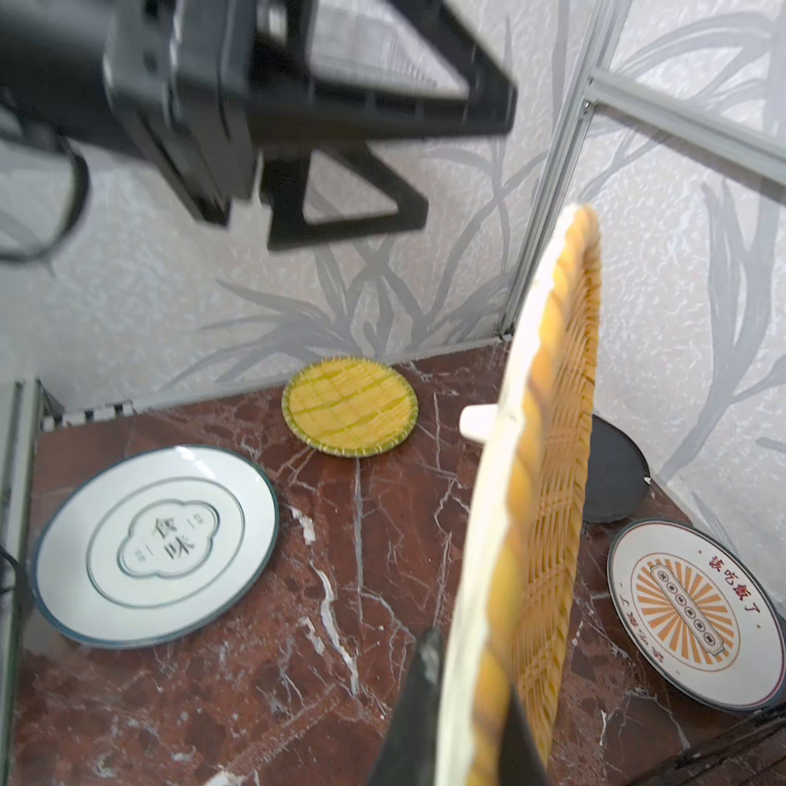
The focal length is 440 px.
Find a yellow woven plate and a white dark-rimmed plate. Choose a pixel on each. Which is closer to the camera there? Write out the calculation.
Yellow woven plate: pixel (352, 407), depth ≈ 61.6 cm
White dark-rimmed plate: pixel (155, 547), depth ≈ 43.3 cm
Compare the depths: 43.3 < 61.6
Answer: white dark-rimmed plate
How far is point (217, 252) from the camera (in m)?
0.562
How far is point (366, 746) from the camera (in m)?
0.361
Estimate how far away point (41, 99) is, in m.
0.127
